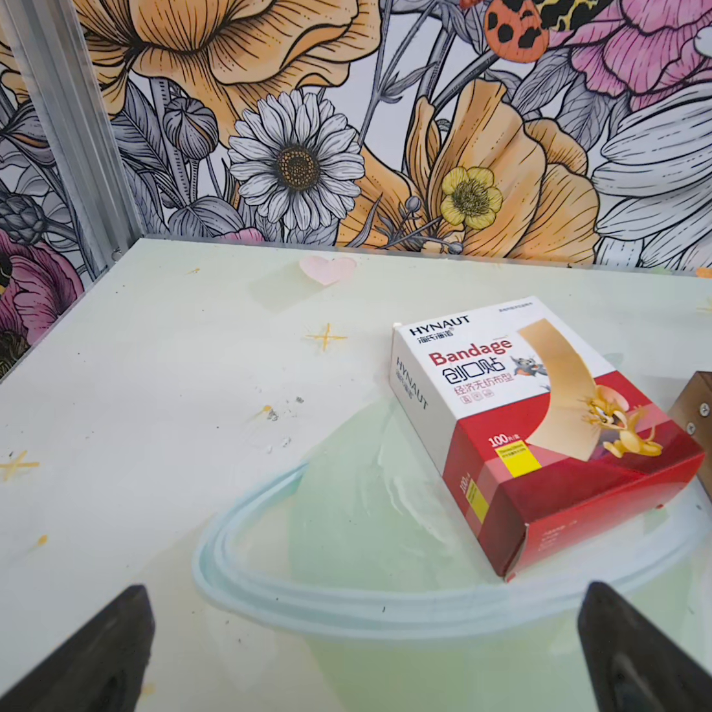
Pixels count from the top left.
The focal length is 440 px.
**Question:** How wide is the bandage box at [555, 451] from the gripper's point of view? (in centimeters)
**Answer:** I'd estimate 11.0cm.

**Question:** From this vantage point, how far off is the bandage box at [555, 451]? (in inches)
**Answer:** Somewhere near 7.9in.

